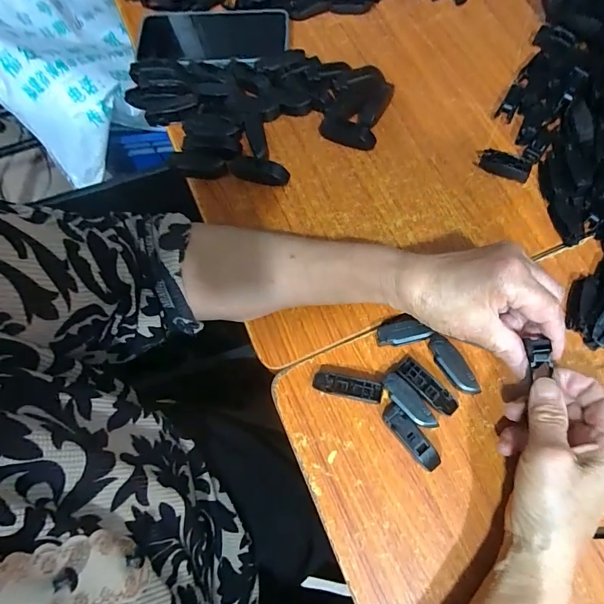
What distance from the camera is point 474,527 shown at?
0.867 ft

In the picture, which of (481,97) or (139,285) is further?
(481,97)

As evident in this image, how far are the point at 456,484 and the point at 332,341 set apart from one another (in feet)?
0.505

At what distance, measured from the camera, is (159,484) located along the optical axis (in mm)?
262

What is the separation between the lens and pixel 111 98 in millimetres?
811

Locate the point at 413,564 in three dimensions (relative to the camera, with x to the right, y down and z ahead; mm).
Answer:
(85, 196, 264)

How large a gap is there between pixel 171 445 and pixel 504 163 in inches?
15.29

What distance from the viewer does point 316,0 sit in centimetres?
49.4

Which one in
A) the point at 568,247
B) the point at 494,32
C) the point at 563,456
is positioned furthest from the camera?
the point at 494,32

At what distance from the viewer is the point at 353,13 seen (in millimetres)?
493

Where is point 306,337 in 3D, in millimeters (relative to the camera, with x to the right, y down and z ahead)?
(8, 34, 346)

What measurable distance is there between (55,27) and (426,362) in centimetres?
92.2

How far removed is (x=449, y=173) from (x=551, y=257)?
0.131 metres

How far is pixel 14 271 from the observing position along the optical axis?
9.71 inches

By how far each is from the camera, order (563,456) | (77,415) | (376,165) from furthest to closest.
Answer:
(376,165) > (77,415) > (563,456)

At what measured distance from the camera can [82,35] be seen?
86.4 cm

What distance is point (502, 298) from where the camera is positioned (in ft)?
0.832

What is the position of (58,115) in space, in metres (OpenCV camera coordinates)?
(-0.401, -0.310, 0.792)

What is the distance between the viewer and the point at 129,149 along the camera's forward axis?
886mm

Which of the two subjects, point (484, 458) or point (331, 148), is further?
point (331, 148)

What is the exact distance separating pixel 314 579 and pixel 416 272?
1.043ft

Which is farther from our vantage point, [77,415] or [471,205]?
[471,205]

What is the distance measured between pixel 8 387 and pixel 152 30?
431 mm
